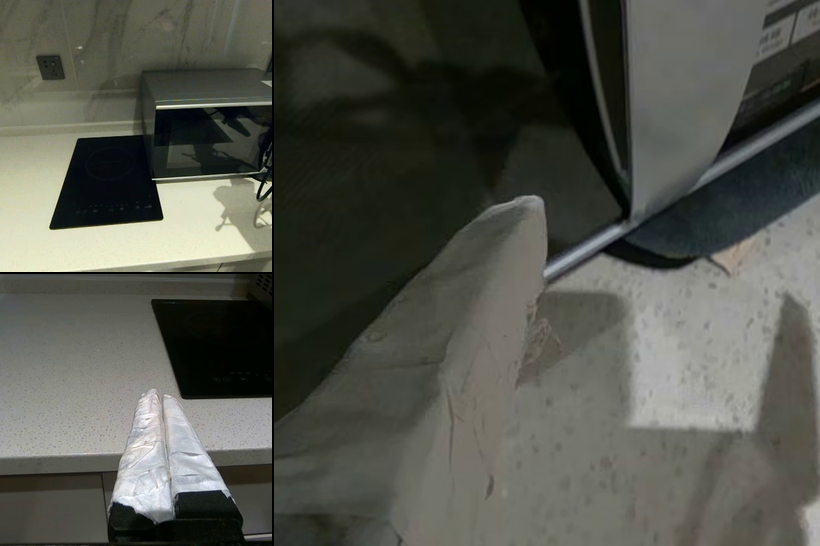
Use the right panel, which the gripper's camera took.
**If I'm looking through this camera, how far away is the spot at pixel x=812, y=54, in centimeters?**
Maybe 23.0 centimeters.

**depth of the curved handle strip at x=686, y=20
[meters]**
That's 0.139 meters.

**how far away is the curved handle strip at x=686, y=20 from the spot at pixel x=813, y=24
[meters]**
0.095 meters

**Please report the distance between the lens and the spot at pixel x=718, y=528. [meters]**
That's 0.245 meters.

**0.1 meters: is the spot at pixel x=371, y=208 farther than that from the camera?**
Yes

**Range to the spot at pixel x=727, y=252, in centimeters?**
Depth: 28.1 centimeters.

